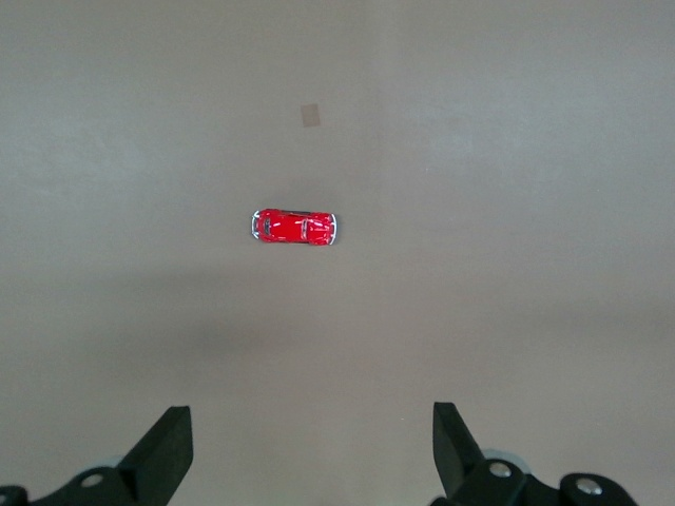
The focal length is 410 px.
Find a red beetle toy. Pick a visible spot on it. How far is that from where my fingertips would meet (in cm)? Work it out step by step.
Where the fingertips would meet: pixel (315, 412), depth ≈ 16.4 cm
Red beetle toy: pixel (294, 226), depth ≈ 55.7 cm
Forward = object depth - fingertip depth = 55.7 - 16.4 = 39.3 cm
Right of the fingertips ≈ -5.2 cm
Down from the fingertips ≈ -10.5 cm
Straight-line distance = √(forward² + right² + down²) = √(39.3² + (-5.2)² + (-10.5)²) = 41.0 cm
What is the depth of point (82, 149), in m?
0.566
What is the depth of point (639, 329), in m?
0.606
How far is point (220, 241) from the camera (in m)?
0.588
